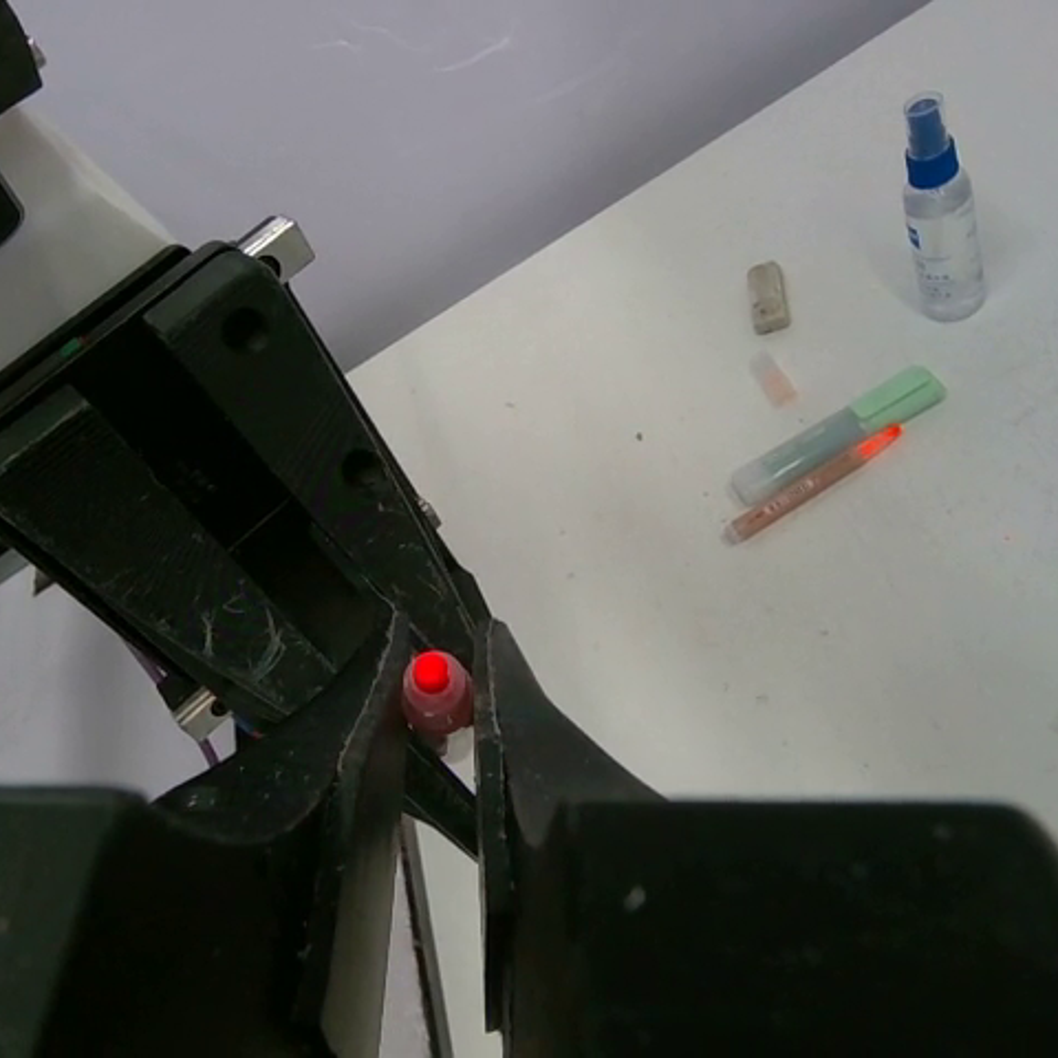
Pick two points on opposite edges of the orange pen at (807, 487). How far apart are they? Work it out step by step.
Physical size ≈ 11.0 cm
Endpoints: (725, 539), (903, 428)
Size in the image = √((903 - 725)² + (539 - 428)²) = 210 px
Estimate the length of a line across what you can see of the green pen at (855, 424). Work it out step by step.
Physical size ≈ 11.8 cm
Endpoints: (737, 494), (935, 378)
Size in the image = √((935 - 737)² + (494 - 378)²) = 229 px
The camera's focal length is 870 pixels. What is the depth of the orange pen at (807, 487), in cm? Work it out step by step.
Distance = focal length × physical size / size in the image = 870 × 11.0 / 210 = 45.6 cm
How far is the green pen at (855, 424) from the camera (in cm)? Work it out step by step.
Distance = focal length × physical size / size in the image = 870 × 11.8 / 229 = 44.8 cm
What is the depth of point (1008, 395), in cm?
44.3
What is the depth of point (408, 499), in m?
0.167
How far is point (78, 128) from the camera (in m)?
0.631
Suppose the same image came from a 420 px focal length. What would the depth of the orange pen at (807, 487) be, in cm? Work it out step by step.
Distance = focal length × physical size / size in the image = 420 × 11.0 / 210 = 22.0 cm
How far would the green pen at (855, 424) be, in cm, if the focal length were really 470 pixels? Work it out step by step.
Distance = focal length × physical size / size in the image = 470 × 11.8 / 229 = 24.2 cm
